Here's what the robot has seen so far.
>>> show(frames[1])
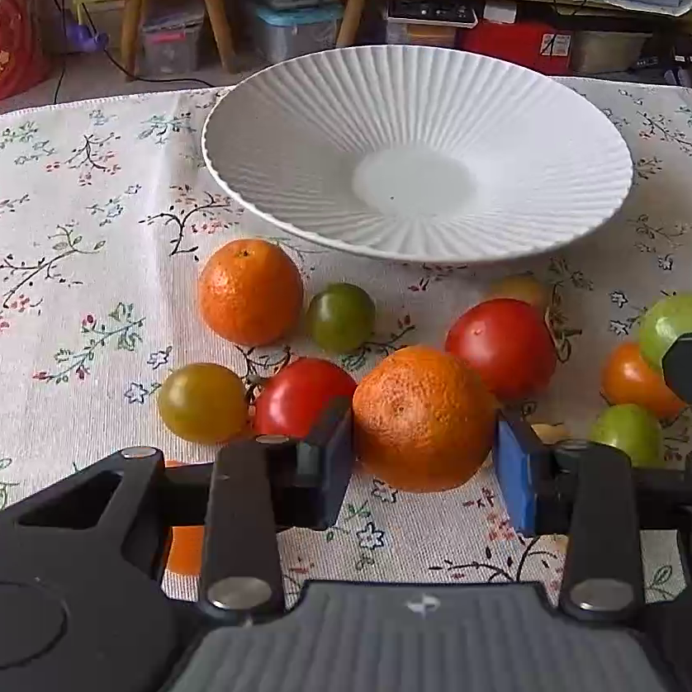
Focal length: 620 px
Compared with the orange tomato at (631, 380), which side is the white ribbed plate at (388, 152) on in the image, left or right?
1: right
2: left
2
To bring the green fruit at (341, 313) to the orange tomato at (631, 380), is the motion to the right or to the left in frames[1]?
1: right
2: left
1
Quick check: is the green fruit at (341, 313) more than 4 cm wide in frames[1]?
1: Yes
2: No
2
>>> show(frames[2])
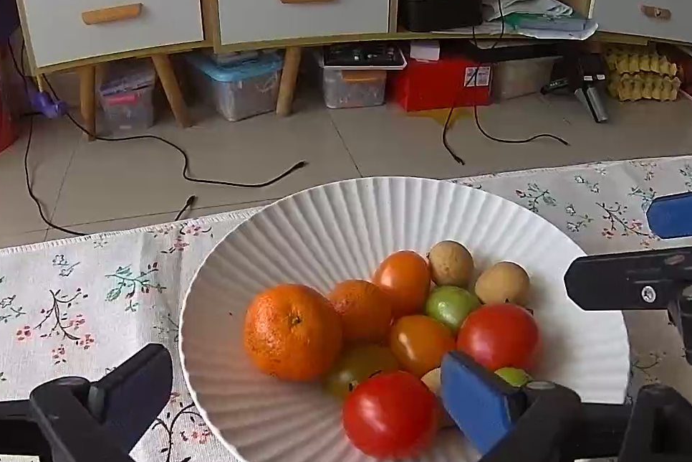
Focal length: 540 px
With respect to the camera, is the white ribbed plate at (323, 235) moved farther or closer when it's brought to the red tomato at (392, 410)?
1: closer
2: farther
1
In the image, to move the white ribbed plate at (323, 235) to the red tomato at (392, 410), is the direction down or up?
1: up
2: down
2
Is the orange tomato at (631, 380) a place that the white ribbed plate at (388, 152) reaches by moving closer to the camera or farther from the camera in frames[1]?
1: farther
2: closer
2
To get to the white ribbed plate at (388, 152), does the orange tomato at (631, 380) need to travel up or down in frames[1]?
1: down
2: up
2
